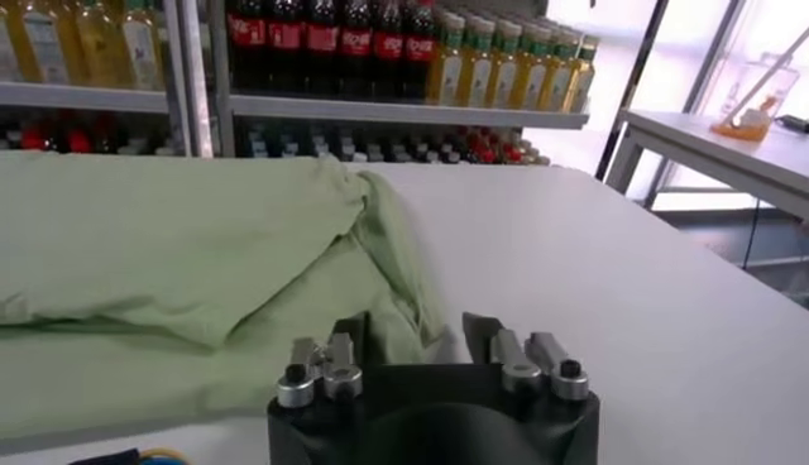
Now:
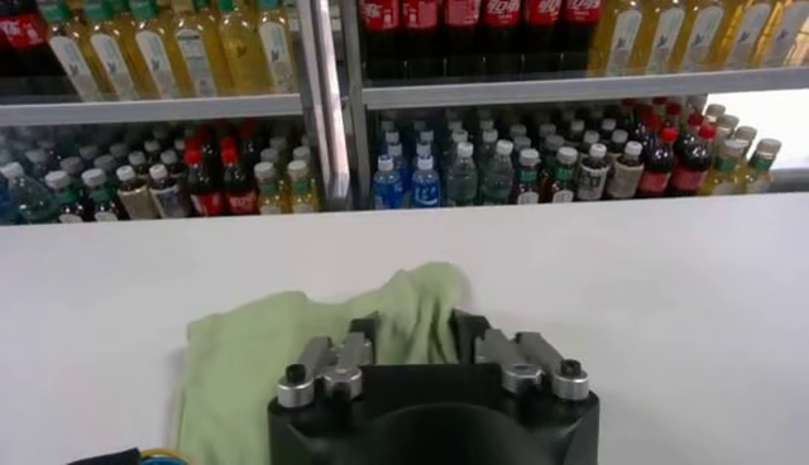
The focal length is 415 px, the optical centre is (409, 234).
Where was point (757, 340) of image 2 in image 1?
[475, 224]
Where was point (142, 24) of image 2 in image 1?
out of view
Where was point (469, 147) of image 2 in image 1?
[330, 155]
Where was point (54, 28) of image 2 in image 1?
out of view
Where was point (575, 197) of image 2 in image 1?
hidden
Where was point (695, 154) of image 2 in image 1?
hidden
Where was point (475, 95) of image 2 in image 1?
[334, 110]
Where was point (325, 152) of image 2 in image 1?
[190, 146]
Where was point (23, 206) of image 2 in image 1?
out of view
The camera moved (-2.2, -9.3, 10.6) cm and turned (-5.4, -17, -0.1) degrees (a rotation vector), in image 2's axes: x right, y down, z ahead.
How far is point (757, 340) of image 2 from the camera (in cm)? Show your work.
Match in image 1: (475, 224)
Lens distortion: small
Corrected for the turn = (475, 224) rotated by (5.4, 17, 0.1) degrees = (613, 182)
Shift in y = 182 - 340 = -158 px
Pixels from centre = 182 - 234 = -52 px
Depth = (focal length · move down - pixels from centre · move ahead) / shift = (415 · (-9.3) - (-52) · 10.6) / (-158) = (-3859.5 - (-551.2)) / (-158) = -3308.3 / (-158) = 20.9 cm
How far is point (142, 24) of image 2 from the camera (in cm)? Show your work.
Match in image 1: out of view, so can't triangulate
Depth ≈ 70.5 cm
